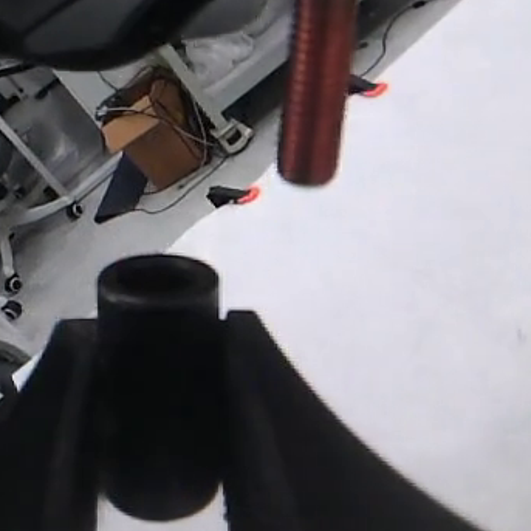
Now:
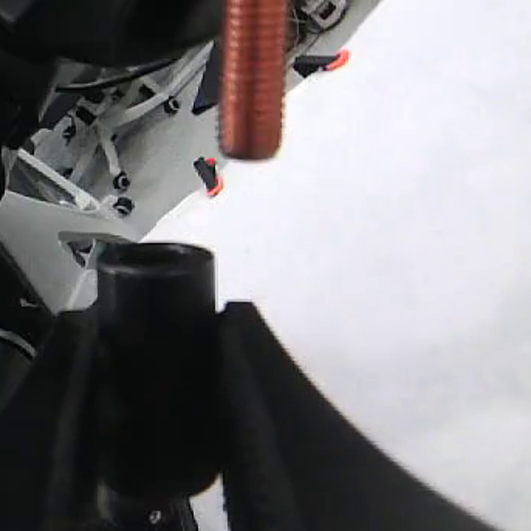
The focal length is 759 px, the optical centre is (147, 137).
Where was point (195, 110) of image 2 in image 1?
[98, 218]
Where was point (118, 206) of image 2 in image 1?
[6, 309]
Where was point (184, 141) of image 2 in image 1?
[83, 248]
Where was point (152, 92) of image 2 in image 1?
[56, 194]
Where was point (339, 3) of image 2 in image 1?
[246, 132]
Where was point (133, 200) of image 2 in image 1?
[23, 304]
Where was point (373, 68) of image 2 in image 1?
[279, 209]
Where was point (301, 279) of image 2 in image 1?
hidden
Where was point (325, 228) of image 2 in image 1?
hidden
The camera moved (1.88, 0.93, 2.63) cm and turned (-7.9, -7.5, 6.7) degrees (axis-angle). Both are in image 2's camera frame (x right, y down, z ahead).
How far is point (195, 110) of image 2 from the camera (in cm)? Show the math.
Match in image 1: (98, 218)
Lens distortion: small
Corrected for the turn = (98, 218) rotated by (7.9, 7.5, -6.7) degrees = (201, 112)
Parallax in x = 201 - 195 = 6 px, too small to triangulate
Depth by eye ≈ 264.7 cm
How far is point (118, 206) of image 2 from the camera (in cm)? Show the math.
Match in image 1: (6, 309)
Lens distortion: small
Corrected for the turn = (6, 309) rotated by (7.9, 7.5, -6.7) degrees = (123, 209)
Parallax in x = 123 - 118 = 5 px, too small to triangulate
Depth by eye ≈ 258.0 cm
